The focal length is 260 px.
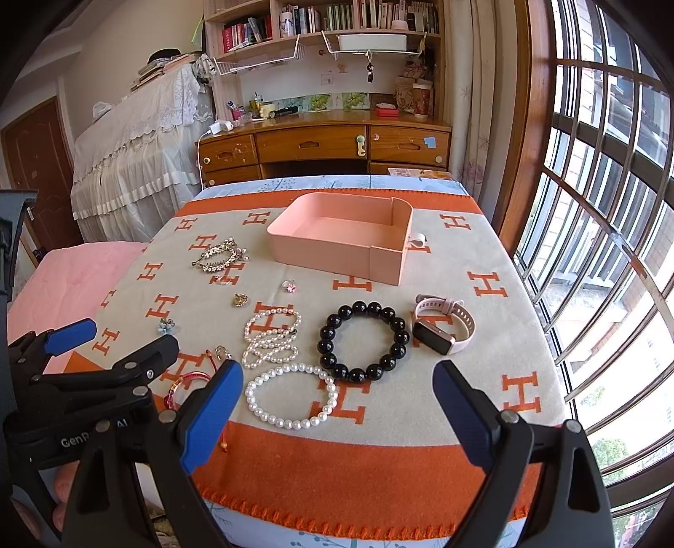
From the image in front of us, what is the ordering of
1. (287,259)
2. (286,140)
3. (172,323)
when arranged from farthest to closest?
(286,140), (287,259), (172,323)

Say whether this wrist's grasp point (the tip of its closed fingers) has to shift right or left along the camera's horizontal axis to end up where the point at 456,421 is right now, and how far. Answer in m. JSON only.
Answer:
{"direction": "right", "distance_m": 0.044}

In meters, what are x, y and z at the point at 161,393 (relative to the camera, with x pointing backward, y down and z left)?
(-0.210, 0.108, 0.186)

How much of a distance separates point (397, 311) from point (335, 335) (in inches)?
2.79

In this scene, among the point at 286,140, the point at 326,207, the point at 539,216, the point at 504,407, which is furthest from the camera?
the point at 286,140

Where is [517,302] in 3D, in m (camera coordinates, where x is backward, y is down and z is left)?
(-0.262, 0.015, -0.221)

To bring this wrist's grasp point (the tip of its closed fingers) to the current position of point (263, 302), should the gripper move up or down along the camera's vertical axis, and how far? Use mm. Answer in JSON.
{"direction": "up", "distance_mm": 22}

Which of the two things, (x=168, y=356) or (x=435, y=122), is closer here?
(x=168, y=356)

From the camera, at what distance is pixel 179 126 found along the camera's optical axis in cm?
95.8

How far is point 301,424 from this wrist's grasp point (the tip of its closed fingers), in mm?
98

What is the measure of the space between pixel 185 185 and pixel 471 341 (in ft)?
4.668

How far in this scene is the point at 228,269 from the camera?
1.120 feet

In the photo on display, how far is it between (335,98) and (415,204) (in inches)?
48.84

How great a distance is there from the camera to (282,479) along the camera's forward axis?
0.518 feet

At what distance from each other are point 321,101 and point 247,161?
2.081ft

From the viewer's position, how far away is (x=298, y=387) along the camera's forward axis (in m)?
0.217

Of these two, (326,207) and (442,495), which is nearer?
(442,495)

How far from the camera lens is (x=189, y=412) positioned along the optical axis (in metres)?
0.069

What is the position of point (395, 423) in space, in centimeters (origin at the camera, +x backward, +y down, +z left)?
(-18.7, 10.9, -4.7)

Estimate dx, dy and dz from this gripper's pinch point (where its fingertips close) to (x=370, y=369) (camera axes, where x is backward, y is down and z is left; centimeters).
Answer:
(-8.4, 3.1, -2.6)

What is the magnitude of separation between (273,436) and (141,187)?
1.545 meters

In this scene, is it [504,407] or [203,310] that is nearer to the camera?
[504,407]

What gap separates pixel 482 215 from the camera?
40.7cm

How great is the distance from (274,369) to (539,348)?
282 millimetres

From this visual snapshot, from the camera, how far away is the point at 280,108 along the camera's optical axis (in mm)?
1261

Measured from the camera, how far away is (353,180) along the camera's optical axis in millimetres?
538

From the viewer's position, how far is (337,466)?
0.543 feet
